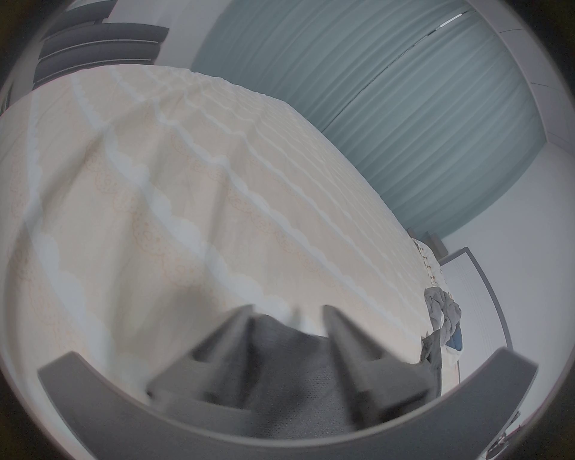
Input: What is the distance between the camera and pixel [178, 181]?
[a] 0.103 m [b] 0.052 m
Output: [a] 0.103 m
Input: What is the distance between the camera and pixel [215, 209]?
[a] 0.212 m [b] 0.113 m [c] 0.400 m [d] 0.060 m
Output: [b] 0.113 m
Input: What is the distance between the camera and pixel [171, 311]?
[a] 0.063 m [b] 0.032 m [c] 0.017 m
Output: [a] 0.063 m
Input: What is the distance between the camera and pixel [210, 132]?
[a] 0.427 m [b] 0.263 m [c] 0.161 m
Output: [c] 0.161 m
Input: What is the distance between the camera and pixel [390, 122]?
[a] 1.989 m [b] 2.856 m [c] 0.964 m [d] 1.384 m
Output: [c] 0.964 m
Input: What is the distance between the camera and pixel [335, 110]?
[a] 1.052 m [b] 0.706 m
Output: [a] 1.052 m
